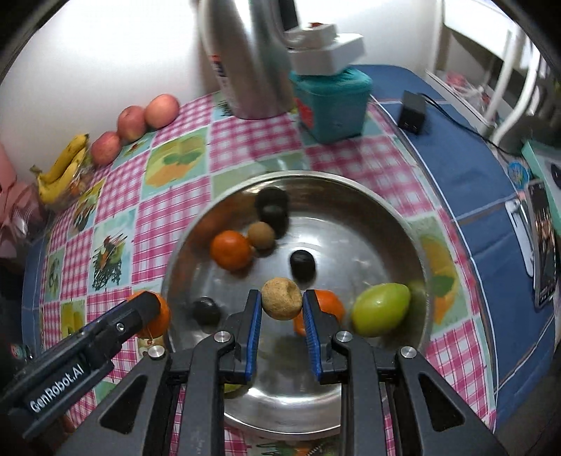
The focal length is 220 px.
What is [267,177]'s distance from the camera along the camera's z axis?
19.9 cm

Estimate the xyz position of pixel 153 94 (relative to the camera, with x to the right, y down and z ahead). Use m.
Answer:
(-0.268, -0.311, 0.318)

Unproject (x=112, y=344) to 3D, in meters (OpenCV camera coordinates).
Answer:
(-0.075, 0.047, 0.067)

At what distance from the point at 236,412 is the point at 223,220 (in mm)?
178

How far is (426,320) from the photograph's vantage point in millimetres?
129

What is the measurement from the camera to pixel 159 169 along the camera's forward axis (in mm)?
284

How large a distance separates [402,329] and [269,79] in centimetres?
32.8

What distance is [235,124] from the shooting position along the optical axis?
0.966ft

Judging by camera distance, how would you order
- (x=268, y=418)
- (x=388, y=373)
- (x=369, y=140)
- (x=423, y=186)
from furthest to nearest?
1. (x=369, y=140)
2. (x=423, y=186)
3. (x=268, y=418)
4. (x=388, y=373)

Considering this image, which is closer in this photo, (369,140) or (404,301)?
(404,301)

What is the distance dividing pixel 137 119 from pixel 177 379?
0.463 meters

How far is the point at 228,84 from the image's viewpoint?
23.8cm

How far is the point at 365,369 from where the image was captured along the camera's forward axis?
5.9 cm

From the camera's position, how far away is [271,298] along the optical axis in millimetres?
119

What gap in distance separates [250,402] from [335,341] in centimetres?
13.0

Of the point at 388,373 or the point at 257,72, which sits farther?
the point at 257,72

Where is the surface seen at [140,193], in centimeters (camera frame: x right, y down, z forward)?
(-21.4, -7.4, 27.5)

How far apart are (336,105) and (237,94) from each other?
0.500 feet

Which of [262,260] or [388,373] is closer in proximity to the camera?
[388,373]

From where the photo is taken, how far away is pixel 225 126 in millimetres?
297

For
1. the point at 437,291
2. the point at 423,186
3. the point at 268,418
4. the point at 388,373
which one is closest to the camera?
the point at 388,373

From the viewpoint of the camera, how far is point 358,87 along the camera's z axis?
173mm

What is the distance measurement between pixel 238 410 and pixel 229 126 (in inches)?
14.17
